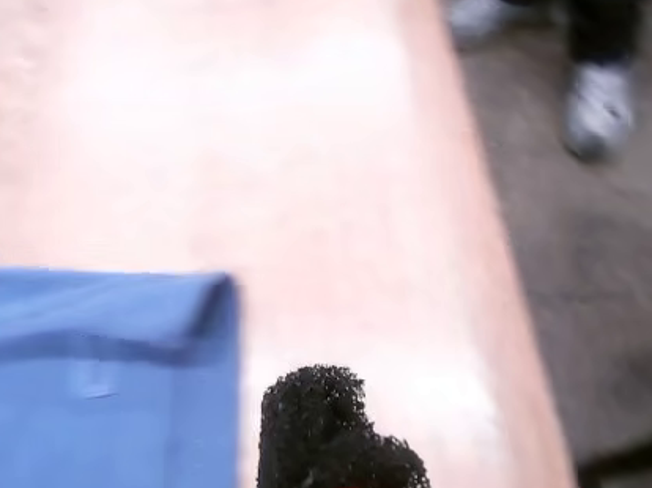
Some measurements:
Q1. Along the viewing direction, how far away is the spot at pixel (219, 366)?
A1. Around 21 centimetres.

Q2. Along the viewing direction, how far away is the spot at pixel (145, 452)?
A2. Around 20 centimetres.

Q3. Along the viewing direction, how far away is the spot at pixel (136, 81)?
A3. Around 28 centimetres.

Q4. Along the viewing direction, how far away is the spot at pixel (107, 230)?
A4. Around 24 centimetres.

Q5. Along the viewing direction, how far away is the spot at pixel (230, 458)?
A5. Around 20 centimetres.

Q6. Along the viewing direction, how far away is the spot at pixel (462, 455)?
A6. Around 19 centimetres.

